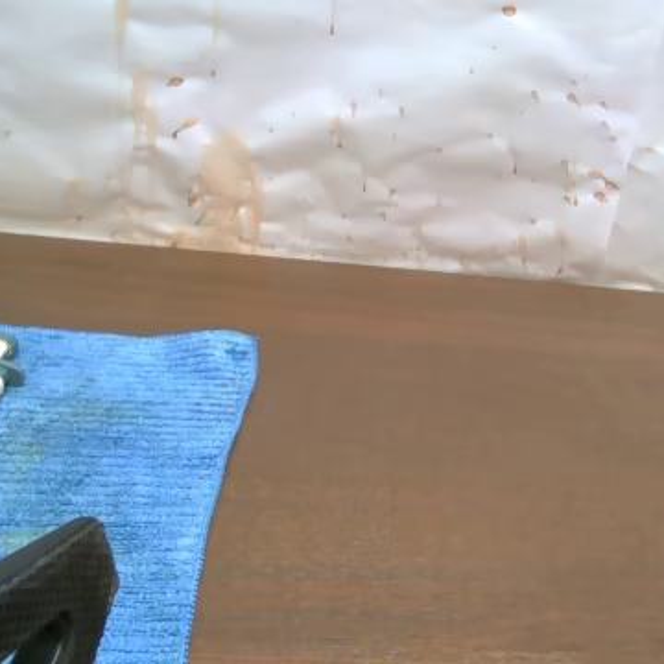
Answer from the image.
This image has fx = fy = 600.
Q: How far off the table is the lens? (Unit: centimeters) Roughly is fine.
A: 25
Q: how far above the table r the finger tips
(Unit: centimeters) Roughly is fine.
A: 17
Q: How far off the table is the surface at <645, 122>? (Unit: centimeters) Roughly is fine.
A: 17
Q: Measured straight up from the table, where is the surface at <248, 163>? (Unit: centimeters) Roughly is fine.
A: 9
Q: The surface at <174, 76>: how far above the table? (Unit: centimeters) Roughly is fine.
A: 16
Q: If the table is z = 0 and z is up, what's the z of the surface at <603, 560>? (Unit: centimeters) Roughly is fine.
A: 0
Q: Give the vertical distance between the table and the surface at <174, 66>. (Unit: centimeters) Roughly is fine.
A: 17
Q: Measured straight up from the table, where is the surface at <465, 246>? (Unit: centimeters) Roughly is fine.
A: 3
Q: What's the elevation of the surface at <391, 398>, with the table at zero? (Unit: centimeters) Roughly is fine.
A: 0
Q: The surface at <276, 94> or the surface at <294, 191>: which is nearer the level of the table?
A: surface at <294, 191>
